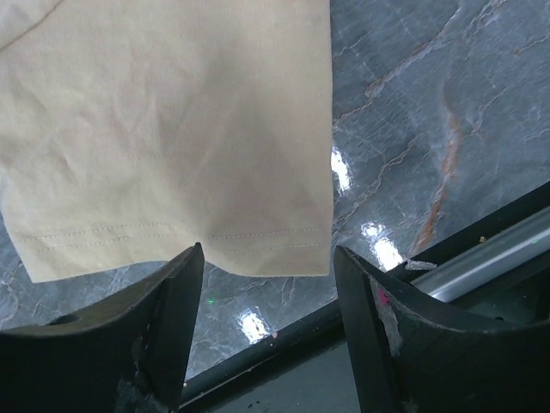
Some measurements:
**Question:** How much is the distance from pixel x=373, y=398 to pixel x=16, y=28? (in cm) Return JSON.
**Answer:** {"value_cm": 21.6}

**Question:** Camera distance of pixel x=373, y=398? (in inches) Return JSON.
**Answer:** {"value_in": 3.8}

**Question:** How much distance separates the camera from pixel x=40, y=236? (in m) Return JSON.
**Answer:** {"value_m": 0.173}

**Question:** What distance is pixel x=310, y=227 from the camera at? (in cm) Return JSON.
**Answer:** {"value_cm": 17.3}

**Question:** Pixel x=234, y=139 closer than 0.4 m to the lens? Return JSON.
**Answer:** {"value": true}

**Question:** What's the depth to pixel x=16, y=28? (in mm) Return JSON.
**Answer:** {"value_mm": 159}

